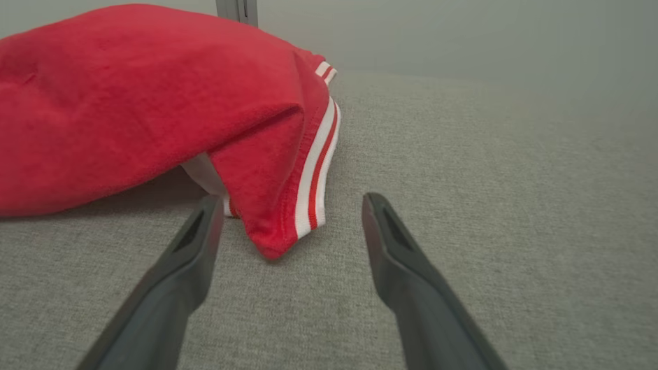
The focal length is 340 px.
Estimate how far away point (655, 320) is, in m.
0.146
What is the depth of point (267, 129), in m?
0.147
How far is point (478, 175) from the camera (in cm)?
21.6
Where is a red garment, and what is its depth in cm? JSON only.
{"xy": [59, 112], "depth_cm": 16.5}
